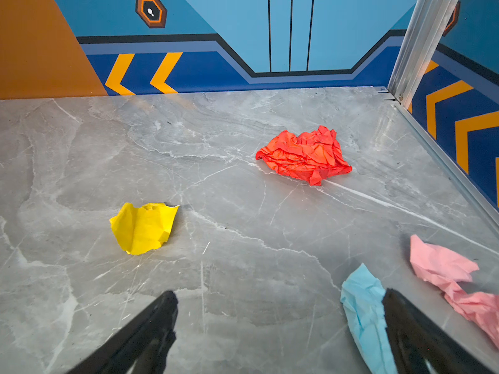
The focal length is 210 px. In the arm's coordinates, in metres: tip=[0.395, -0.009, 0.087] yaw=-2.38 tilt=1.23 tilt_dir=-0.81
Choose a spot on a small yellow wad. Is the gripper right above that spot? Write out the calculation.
Small yellow wad: pixel (142, 226)
Where the gripper would land: (277, 335)
Error right in the picture ~ -0.121 m
Error up in the picture ~ 0.074 m
Picture right, in the arm's axes = (cos(yaw), sin(yaw)) = (cos(-2.38), sin(-2.38)) = (-0.724, -0.690)
Picture up, in the arm's axes = (-sin(yaw), cos(yaw)) = (0.690, -0.724)
Move = error right * picture right + error up * picture up = -0.121 * (-0.724, -0.690) + 0.074 * (0.690, -0.724) = (0.139, 0.030) m
Goal = tip + move = (0.395, -0.009) + (0.139, 0.030) = (0.534, 0.021) m
Length of the move = sqrt(0.139**2 + 0.030**2) = 0.142 m
Lined up (within 0.02 m)? 0.142 >= 0.02, so no
